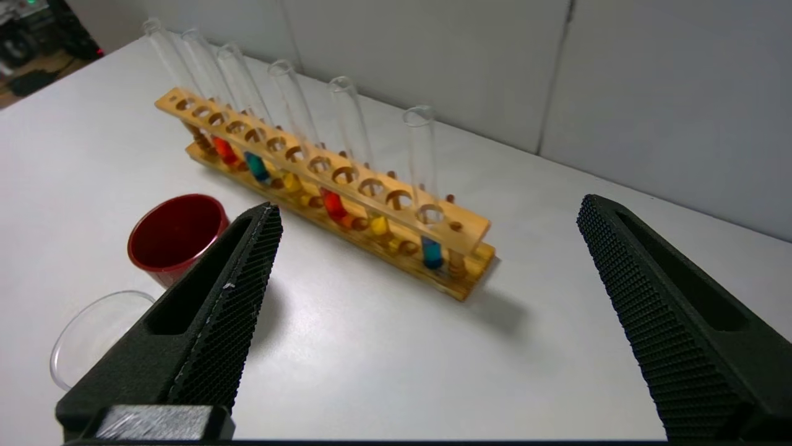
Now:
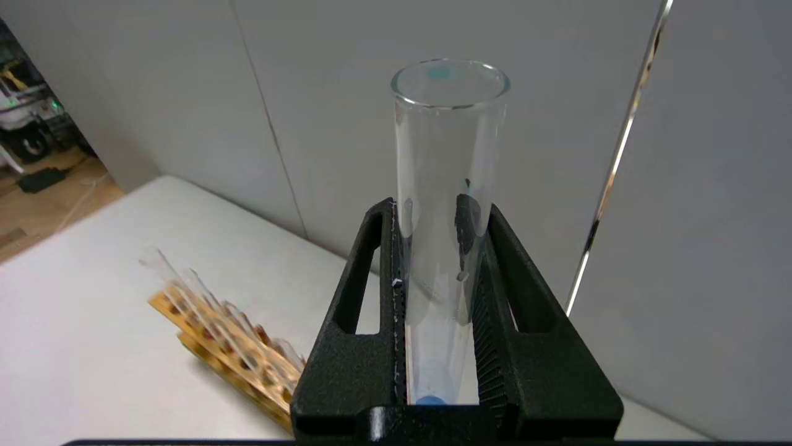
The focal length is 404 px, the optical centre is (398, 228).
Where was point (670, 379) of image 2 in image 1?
[646, 144]
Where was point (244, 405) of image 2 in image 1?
[250, 196]
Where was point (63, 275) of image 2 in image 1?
[69, 112]
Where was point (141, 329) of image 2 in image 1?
[150, 149]
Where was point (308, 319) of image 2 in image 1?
hidden
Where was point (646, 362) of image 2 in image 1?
[625, 130]
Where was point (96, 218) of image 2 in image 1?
[94, 67]
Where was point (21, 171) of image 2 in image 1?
[8, 73]
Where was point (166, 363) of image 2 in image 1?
[177, 172]
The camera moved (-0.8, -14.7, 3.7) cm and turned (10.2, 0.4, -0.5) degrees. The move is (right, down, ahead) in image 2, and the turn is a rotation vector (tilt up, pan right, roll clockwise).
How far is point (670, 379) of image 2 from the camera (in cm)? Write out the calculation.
In image 1: (646, 144)
Lens distortion: small
With the camera's turn undone = (646, 144) rotated by (-10.2, -0.4, 0.5) degrees = (638, 219)
Shift in y = 219 - 379 = -160 px
Pixels from centre = 219 - 228 = -9 px
Depth = (focal length * move down - pixels from centre * move ahead) / shift = (404 * (-14.7) - (-9) * 3.7) / (-160) = (-5938.8 - (-33.3)) / (-160) = -5905.5 / (-160) = 36.9 cm
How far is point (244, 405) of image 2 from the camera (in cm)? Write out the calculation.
In image 1: (250, 196)
Lens distortion: small
With the camera's turn undone = (250, 196) rotated by (-10.2, -0.4, 0.5) degrees = (247, 267)
Shift in y = 267 - 405 = -138 px
Pixels from centre = 267 - 228 = 39 px
Depth = (focal length * move down - pixels from centre * move ahead) / shift = (404 * (-14.7) - 39 * 3.7) / (-138) = (-5938.8 - 144.3) / (-138) = -6083.1 / (-138) = 44.1 cm
